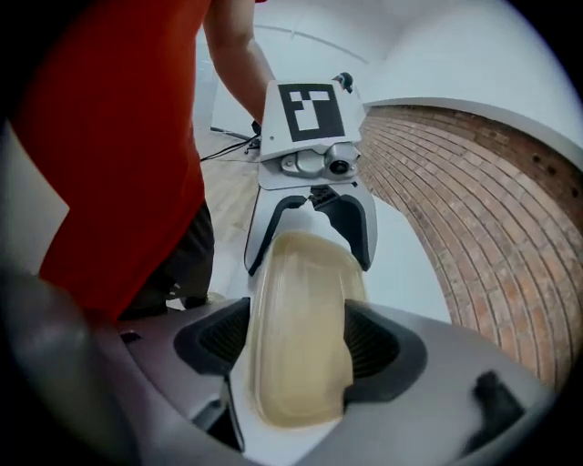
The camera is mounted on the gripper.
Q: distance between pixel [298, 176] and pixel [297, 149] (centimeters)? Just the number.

3

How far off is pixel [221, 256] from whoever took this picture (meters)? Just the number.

0.90

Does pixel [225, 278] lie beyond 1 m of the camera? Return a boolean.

false

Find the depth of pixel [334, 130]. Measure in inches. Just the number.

4

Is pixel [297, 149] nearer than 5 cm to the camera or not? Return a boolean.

false

